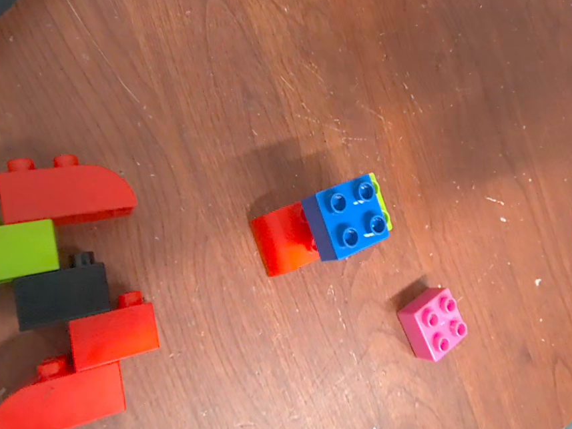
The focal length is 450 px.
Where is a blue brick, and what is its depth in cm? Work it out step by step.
Pixel: (347, 217)
Opposite edges: (336, 186), (360, 250)
Apparent size = sqrt((360 - 336)^2 + (250 - 186)^2) = 68 px
Real size: about 3.0 cm
Depth = focal length * real size / apparent size = 450 * 3.0 / 68 = 19.9 cm
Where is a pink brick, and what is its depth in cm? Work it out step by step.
Pixel: (431, 320)
Opposite edges: (407, 336), (458, 313)
Apparent size = sqrt((458 - 407)^2 + (336 - 313)^2) = 56 px
Real size: about 3.6 cm
Depth = focal length * real size / apparent size = 450 * 3.6 / 56 = 28.9 cm
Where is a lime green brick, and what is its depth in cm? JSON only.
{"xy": [0, 253], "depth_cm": 16.9}
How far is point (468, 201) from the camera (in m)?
0.330
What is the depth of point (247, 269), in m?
0.247
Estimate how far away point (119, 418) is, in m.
0.209
